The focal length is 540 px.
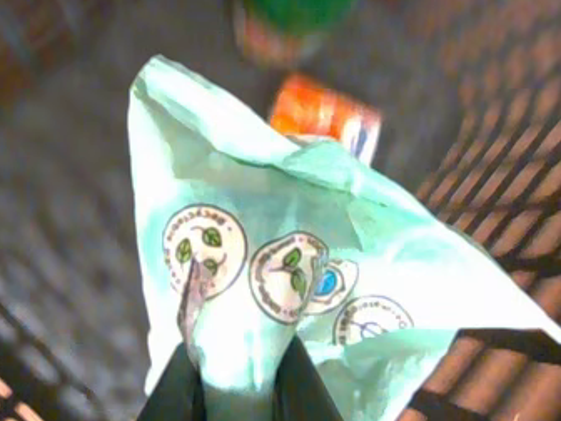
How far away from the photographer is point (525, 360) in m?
0.200

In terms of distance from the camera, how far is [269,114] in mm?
375

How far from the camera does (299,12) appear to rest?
0.307 metres

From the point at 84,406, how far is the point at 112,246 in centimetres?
10.0

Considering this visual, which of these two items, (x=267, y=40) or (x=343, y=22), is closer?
(x=267, y=40)

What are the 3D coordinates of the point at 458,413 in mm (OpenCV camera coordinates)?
(65, 74, 207)

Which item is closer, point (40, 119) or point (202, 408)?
point (202, 408)

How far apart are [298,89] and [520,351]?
22.2 centimetres

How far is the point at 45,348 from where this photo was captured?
1.098 ft

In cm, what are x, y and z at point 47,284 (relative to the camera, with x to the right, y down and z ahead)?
(-14.8, 4.7, 33.8)

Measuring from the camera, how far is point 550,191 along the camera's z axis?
26.8cm

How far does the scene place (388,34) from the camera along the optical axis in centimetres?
40.3

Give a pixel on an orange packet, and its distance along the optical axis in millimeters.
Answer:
(324,117), 364 millimeters

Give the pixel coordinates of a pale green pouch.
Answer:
(296, 259)

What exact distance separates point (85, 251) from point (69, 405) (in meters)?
0.095

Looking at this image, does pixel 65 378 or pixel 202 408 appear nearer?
pixel 202 408

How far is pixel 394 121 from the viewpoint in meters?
0.405

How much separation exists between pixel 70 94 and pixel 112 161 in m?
0.052

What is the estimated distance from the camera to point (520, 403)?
0.620 feet
